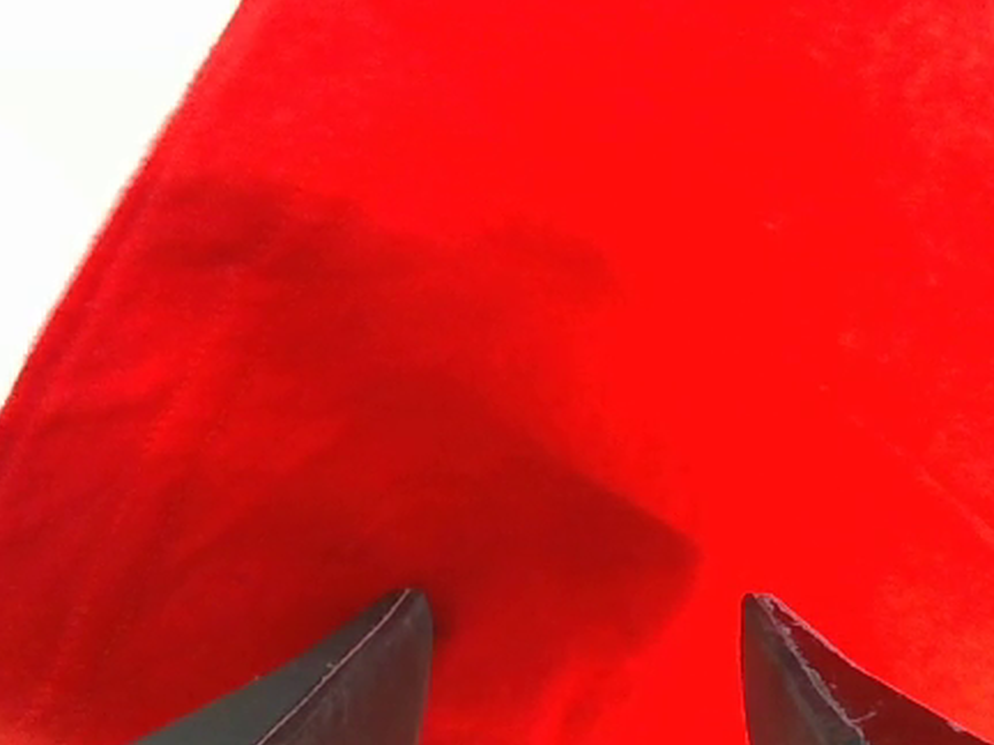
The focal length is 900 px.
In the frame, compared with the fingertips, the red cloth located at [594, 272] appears higher.
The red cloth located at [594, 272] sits 5.6 inches from the camera.
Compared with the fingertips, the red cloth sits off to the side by 0.1 inches to the right.
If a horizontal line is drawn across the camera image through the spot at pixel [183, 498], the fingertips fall below it.
